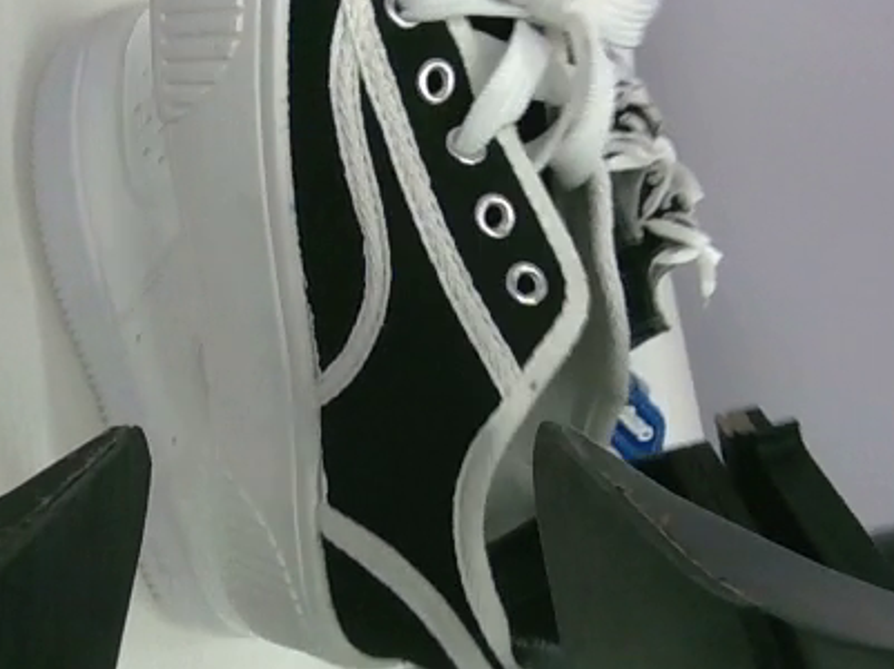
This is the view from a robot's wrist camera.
<question>What distance along the pointing axis separates the jaws from the plain white shoe at pixel 88,224?</question>
<answer>0.175 m</answer>
<question>sideways offset the plain white shoe at pixel 88,224 vs gripper</question>
<answer>0.100 m to the left</answer>
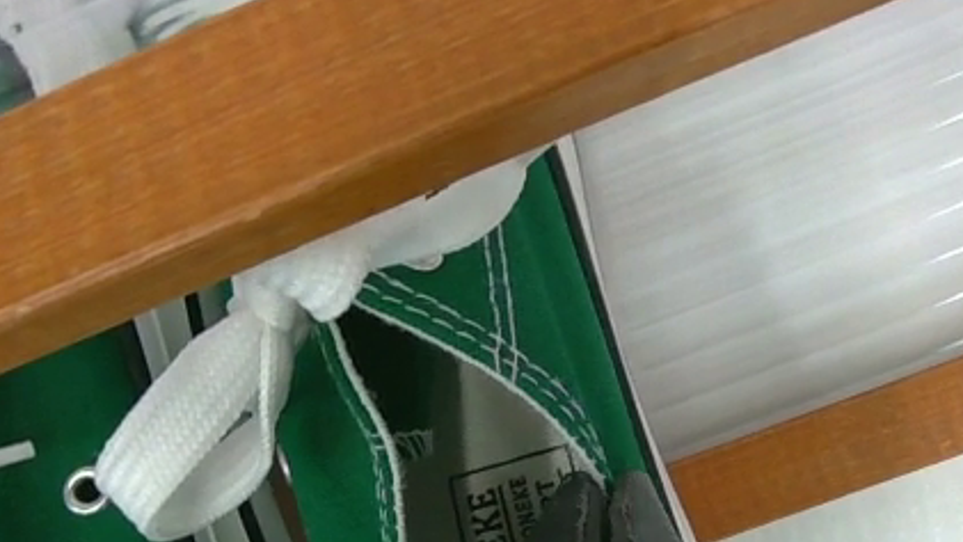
<question>sideways offset the rail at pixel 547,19 vs gripper</question>
<answer>0.005 m to the left</answer>
